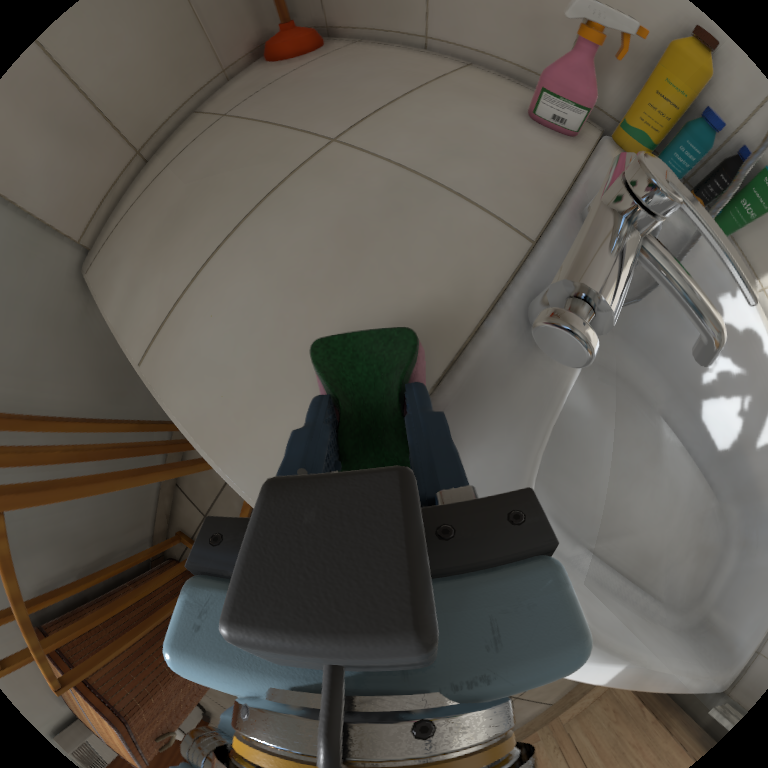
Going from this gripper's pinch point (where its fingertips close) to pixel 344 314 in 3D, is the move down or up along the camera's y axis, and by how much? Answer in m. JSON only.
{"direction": "up", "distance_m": 0.072}

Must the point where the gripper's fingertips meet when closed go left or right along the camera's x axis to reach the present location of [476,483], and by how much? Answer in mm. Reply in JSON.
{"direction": "right", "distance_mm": 77}

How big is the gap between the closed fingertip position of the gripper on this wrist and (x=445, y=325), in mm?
113

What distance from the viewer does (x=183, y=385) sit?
0.24m

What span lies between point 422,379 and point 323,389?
0.183ft

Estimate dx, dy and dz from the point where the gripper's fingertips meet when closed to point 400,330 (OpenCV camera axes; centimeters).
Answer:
(1.5, -4.3, -0.2)

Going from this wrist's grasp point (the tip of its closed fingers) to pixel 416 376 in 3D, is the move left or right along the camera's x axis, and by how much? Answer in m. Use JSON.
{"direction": "right", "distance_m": 0.024}

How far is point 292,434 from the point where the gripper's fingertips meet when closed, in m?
0.05

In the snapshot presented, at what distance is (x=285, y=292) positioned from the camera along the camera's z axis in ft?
0.80

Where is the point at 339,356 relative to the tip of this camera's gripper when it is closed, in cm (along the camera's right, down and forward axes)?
(-1.7, -2.9, 0.0)

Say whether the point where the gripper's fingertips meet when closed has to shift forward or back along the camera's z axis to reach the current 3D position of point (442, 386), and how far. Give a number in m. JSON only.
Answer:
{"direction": "forward", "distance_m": 0.067}

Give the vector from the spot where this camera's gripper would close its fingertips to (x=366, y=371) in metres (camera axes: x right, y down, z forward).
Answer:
(-0.003, -0.021, -0.001)

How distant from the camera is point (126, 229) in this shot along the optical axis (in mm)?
276

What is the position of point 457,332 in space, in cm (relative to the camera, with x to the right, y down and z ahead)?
(6.0, -4.2, 23.2)

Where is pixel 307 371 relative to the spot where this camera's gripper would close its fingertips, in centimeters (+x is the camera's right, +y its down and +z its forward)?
(-5.5, -2.4, 7.7)

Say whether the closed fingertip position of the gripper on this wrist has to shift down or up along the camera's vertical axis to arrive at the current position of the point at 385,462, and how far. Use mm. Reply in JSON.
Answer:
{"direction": "down", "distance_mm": 26}

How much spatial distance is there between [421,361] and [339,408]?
0.05 m

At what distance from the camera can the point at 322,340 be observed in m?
0.16

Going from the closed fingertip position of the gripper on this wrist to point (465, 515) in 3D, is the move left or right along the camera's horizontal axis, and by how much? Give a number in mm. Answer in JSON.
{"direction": "right", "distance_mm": 27}

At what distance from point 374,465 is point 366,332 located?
71mm
